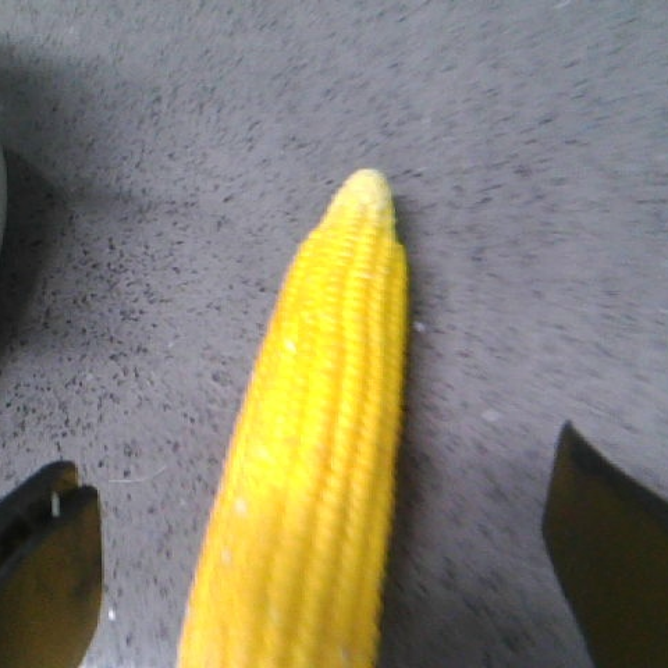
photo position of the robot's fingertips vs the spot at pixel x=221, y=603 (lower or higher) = higher
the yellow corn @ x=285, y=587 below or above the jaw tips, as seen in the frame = below
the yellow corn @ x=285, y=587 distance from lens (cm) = 17.5
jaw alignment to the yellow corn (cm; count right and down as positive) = -0.8, 5.5
